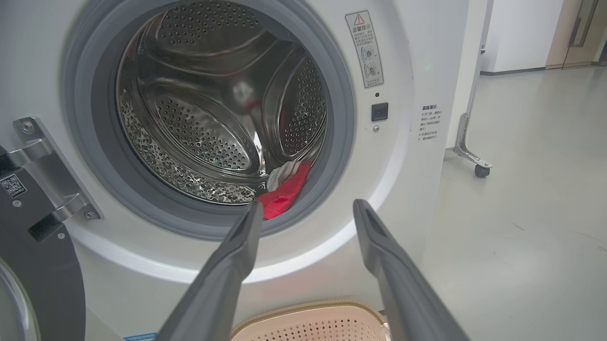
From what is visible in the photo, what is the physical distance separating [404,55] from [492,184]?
108.4cm

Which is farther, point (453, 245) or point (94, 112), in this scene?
point (453, 245)

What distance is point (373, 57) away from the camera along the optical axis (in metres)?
0.259

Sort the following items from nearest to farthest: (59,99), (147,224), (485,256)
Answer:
(59,99), (147,224), (485,256)

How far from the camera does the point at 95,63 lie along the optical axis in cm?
22.5

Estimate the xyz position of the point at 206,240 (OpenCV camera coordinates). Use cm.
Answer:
(-15.1, 9.2, 35.2)

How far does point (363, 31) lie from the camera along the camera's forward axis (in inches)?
9.56

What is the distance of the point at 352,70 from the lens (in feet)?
0.867

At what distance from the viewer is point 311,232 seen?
14.51 inches

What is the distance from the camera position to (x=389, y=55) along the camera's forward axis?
25.8cm

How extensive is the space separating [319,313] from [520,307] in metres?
0.538

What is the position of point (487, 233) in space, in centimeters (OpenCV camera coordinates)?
(62.5, 18.0, 77.4)

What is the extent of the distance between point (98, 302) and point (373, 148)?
1.694ft

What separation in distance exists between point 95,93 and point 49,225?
0.162 m

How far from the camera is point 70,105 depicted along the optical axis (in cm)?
23.4

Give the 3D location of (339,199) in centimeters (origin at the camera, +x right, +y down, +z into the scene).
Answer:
(5.4, 2.9, 35.7)

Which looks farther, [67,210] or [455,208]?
[455,208]

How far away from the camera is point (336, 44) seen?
249 millimetres

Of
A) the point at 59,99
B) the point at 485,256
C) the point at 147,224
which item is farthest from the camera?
the point at 485,256

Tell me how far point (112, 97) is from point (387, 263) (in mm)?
369

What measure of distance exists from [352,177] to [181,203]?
26.1cm

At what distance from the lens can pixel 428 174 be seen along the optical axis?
1.116 ft
